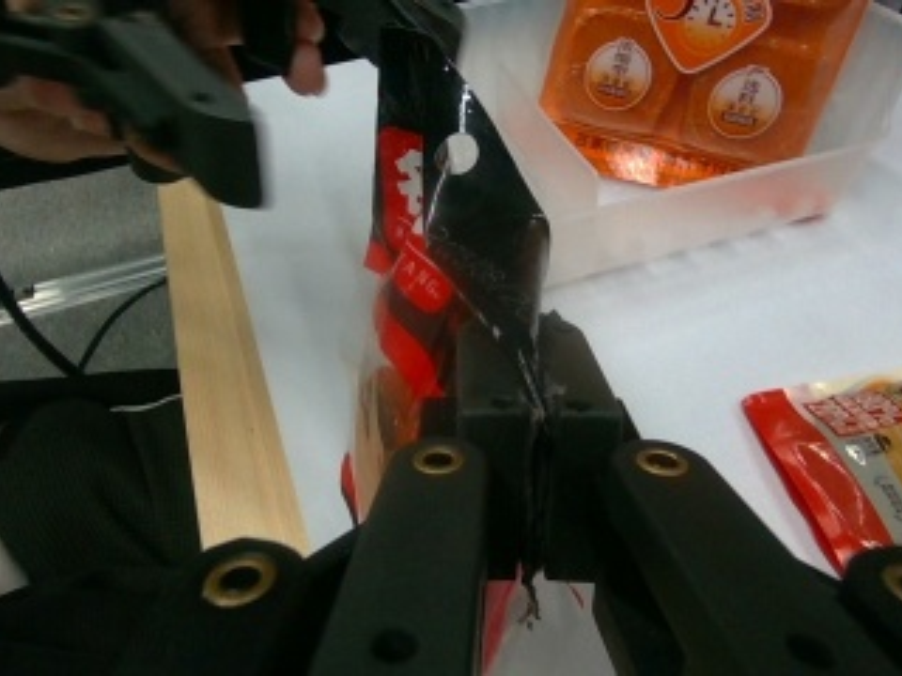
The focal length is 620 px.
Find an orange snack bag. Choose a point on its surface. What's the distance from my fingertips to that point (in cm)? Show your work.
Where the fingertips would meet: at (500, 372), depth ≈ 11.2 cm
Orange snack bag: at (692, 80), depth ≈ 32.5 cm
Forward = object depth − fingertip depth = 32.5 − 11.2 = 21.3 cm
Right of the fingertips ≈ 11.9 cm
Down from the fingertips ≈ -14.4 cm
Distance = √(forward² + right² + down²) = √(21.3² + 11.9² + (-14.4)²) = 28.3 cm
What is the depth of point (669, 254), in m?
0.318
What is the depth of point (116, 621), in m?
0.231
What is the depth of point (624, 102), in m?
0.341
